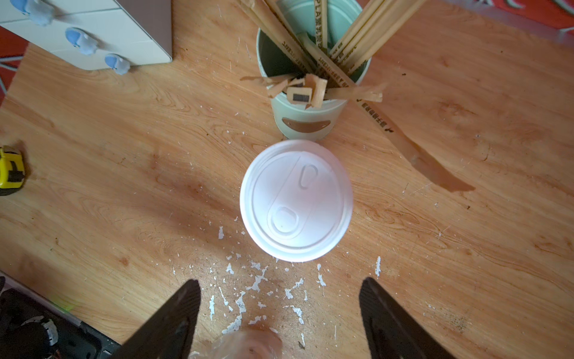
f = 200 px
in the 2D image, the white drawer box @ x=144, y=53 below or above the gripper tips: Above
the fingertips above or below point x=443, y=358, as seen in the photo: Above
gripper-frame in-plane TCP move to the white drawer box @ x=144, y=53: Left by 23 cm / up by 11 cm
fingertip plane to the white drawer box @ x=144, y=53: 31 cm
